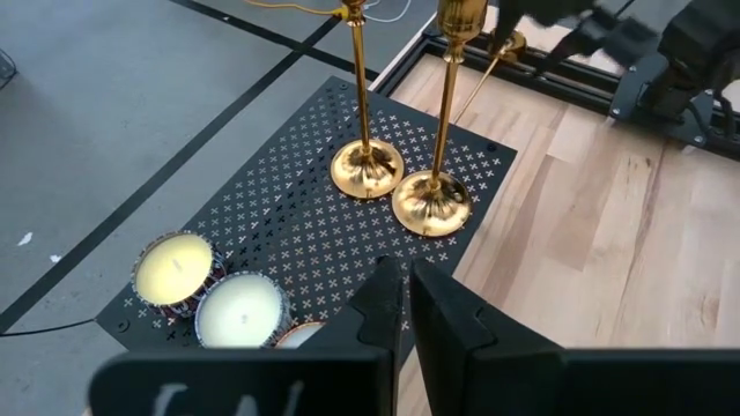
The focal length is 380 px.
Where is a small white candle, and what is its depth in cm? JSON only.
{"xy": [243, 317], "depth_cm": 24.8}
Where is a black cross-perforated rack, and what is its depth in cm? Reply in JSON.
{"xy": [304, 235], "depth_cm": 31.8}
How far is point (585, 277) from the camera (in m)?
0.43
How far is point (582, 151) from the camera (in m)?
0.53
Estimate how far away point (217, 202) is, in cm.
33.7
